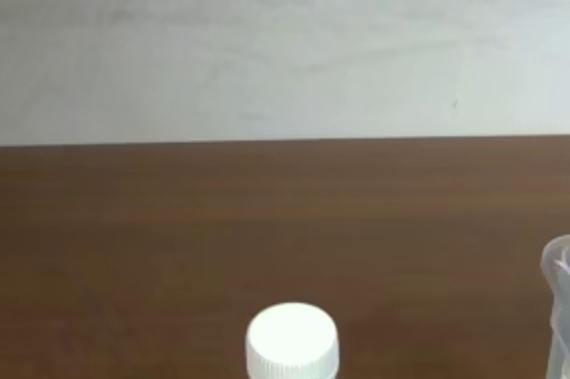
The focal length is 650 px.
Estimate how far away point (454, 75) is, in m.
0.61
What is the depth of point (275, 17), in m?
0.58
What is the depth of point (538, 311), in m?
0.40
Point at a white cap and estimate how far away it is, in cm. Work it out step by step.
Position in the image: (290, 329)
Opposite edges: (247, 354), (338, 354)
Size in the image = 338 - 247 = 91 px
True size ≈ 2.9 cm
Distance from the camera = focal length × true size / size in the image = 650 × 2.9 / 91 = 20.7 cm
